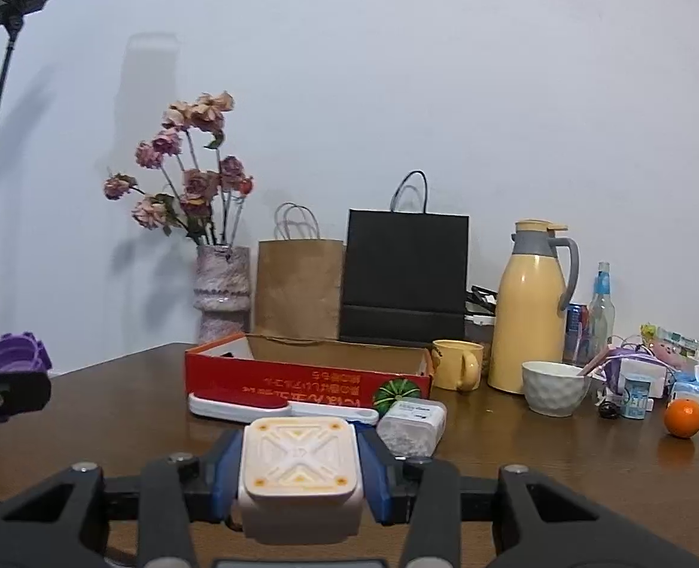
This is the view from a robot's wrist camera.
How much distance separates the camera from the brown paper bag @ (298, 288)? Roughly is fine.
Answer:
0.97 meters
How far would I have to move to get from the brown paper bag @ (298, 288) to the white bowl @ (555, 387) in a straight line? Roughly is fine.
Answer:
0.58 meters
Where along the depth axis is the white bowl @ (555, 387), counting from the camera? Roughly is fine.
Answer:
0.59 meters
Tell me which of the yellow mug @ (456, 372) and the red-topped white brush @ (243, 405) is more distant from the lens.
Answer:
The yellow mug
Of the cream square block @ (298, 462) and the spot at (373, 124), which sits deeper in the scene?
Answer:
The spot at (373, 124)
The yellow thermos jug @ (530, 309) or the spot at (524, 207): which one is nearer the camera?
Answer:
The yellow thermos jug @ (530, 309)
